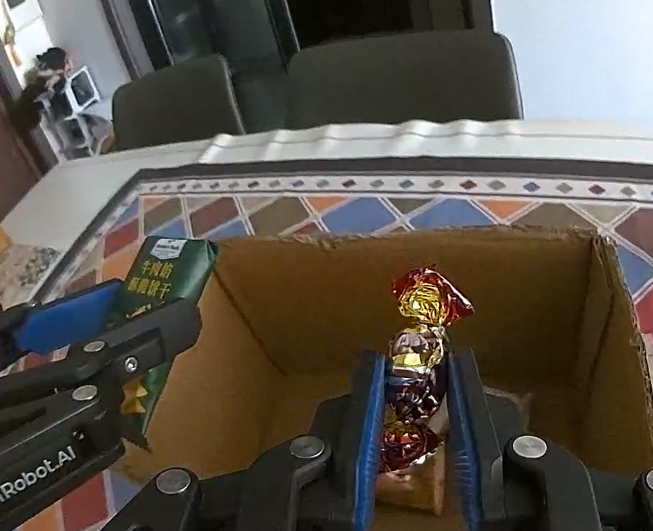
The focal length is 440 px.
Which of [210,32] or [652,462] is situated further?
[210,32]

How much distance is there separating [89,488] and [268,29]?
1608 mm

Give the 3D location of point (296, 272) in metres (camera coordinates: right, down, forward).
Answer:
(-0.017, 0.004, 0.253)

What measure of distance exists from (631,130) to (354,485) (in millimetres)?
584

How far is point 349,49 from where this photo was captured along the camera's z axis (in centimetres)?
62.4

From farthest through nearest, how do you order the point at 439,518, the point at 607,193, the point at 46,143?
1. the point at 46,143
2. the point at 607,193
3. the point at 439,518

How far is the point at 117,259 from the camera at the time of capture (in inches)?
22.89

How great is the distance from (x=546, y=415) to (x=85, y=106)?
2.25m

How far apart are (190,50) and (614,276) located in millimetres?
1965

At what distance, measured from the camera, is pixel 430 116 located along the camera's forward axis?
605 millimetres

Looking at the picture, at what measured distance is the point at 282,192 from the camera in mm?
564

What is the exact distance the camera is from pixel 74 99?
1.78 meters

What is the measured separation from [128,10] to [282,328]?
6.333 ft

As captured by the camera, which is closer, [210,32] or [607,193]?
[607,193]

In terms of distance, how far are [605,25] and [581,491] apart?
133.7cm

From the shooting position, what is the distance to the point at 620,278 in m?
0.16

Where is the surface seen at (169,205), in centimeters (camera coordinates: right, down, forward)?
(-24.2, -8.7, 64.2)

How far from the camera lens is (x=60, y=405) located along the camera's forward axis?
9.0 centimetres

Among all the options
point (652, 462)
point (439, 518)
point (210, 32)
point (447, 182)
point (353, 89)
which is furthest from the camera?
point (210, 32)

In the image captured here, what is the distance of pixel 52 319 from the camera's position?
0.509 feet

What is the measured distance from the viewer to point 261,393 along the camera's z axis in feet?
1.06

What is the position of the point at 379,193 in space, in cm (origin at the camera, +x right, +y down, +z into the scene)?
(6.0, -8.2, 50.4)

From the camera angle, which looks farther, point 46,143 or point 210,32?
point 46,143
